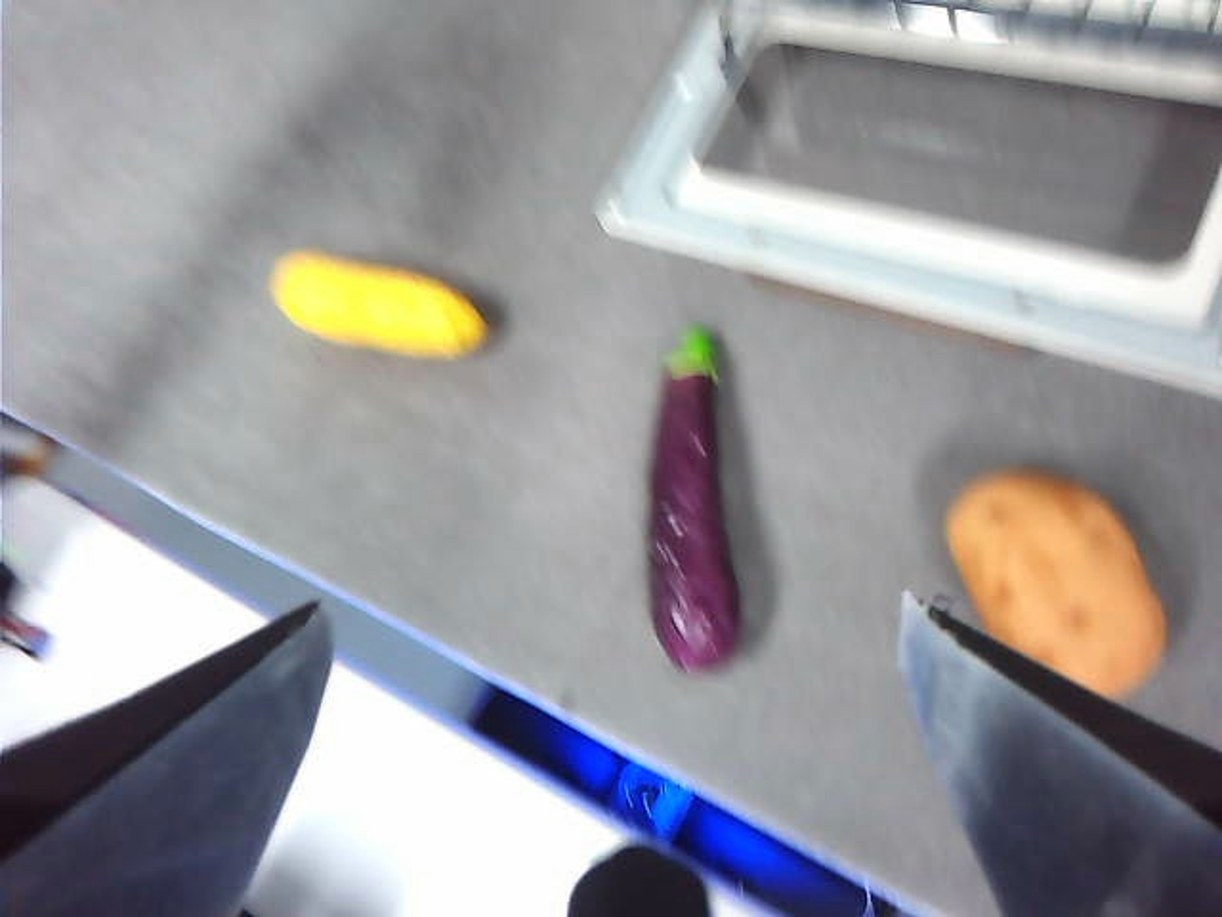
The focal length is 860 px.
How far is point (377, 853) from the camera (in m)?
0.424
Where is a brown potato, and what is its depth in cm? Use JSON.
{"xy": [1054, 579], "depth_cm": 31.4}
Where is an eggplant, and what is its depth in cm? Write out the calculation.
Pixel: (692, 505)
Opposite edges: (650, 503), (722, 498)
Span in the image = √((722 − 650)² + (503 − 498)²) = 72 px
Physical span ≈ 3.3 cm
Distance = focal length × physical span / span in the image = 860 × 3.3 / 72 = 39.4 cm
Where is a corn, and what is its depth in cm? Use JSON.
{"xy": [377, 308], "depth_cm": 46.5}
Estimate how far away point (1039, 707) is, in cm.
9.9
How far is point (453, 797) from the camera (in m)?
0.420
